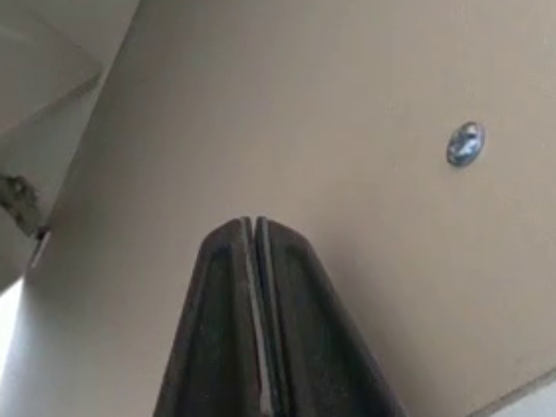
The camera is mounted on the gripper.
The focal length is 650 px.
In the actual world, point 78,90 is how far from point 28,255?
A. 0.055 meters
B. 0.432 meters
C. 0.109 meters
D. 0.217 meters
D. 0.217 meters
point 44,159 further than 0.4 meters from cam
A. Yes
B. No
A. Yes
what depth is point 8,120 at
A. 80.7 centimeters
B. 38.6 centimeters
B. 38.6 centimeters
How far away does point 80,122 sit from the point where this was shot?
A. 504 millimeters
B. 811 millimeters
A. 504 millimeters
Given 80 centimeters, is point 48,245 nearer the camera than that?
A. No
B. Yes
B. Yes
